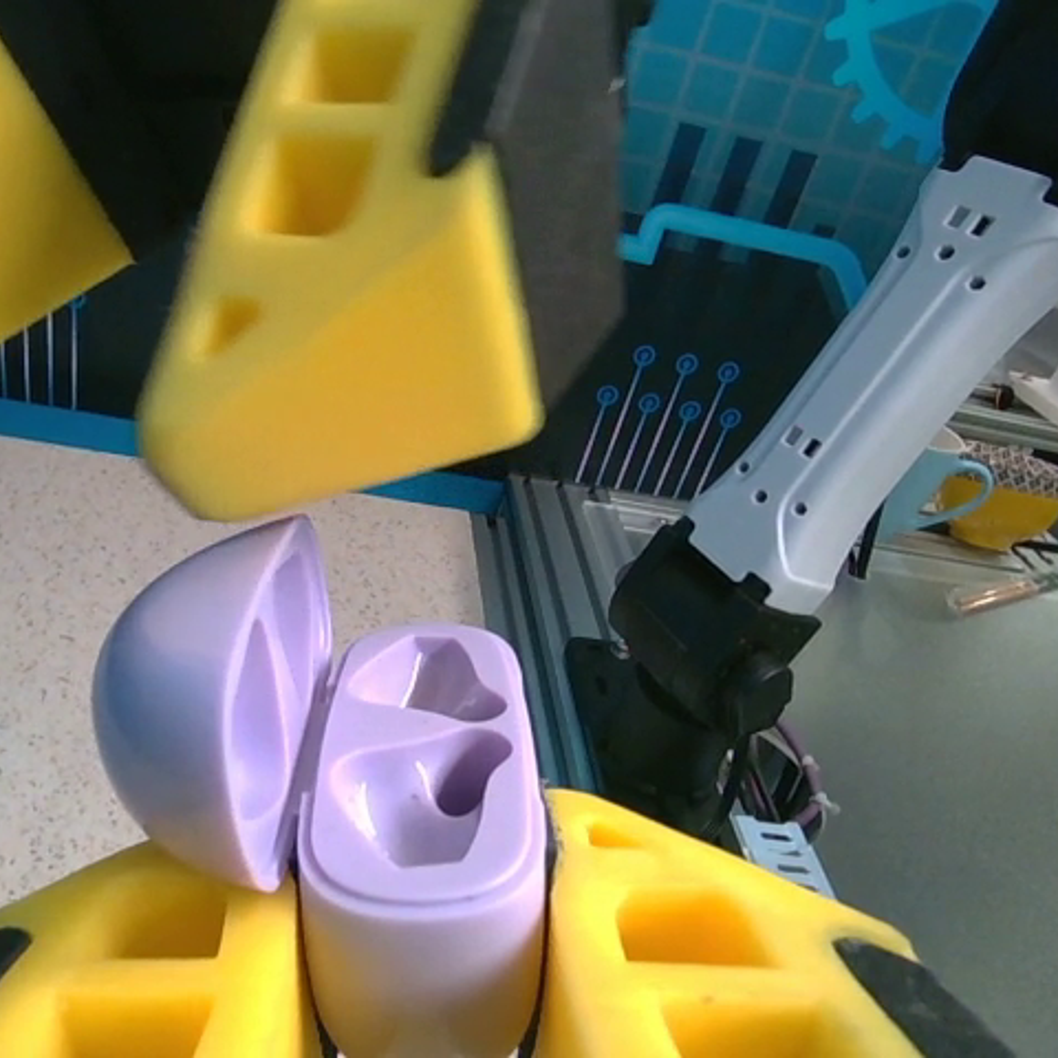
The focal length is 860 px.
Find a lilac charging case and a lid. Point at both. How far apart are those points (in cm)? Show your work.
Lilac charging case: pixel (395, 759), depth ≈ 7.7 cm
Lid: pixel (212, 666), depth ≈ 6.5 cm
Offset in the image plane ≈ 1.7 cm
Depth offset = 7.7 - 6.5 = 1.2 cm
Distance = √(offset in the image plane² + depth offset²) = √(1.7² + 1.2²) = 2.1 cm
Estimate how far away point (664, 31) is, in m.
0.56
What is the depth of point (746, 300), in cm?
66.3
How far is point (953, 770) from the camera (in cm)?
55.0
